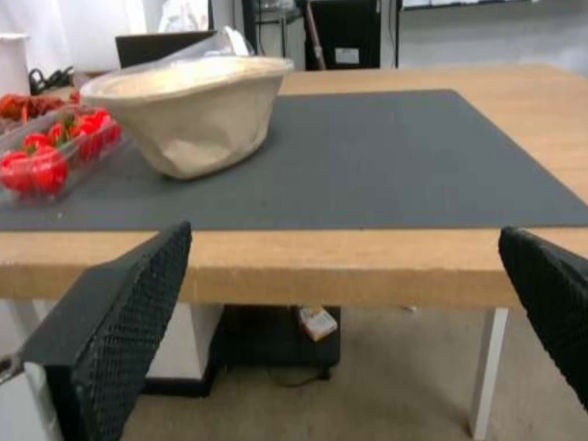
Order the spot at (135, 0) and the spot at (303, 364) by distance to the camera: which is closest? The spot at (135, 0) is nearer.
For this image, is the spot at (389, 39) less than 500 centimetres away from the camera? Yes
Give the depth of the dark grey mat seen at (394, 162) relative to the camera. It's about 34.1 centimetres away.
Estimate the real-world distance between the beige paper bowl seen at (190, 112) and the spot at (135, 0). About 62.5 centimetres.
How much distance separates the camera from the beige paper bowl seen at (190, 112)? The depth is 29.8 centimetres.
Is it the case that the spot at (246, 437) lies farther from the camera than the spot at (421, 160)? Yes
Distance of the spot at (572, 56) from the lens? Somewhere near 256.7 centimetres.
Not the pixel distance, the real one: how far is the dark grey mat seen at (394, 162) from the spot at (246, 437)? Looks like 88.1 centimetres.
